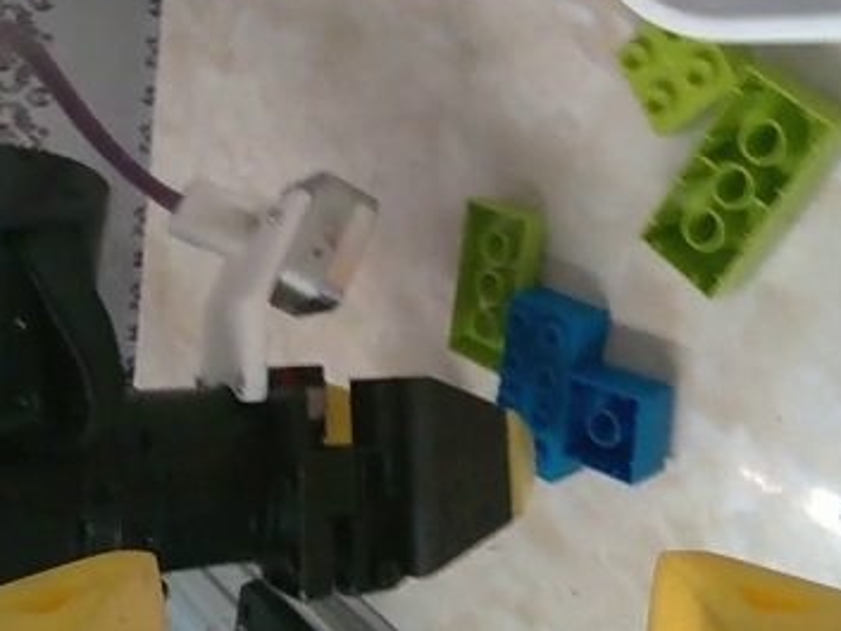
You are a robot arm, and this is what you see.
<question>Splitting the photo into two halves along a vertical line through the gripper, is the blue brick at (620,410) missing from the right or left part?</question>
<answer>left</answer>
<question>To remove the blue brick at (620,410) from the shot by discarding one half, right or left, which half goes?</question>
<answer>right</answer>
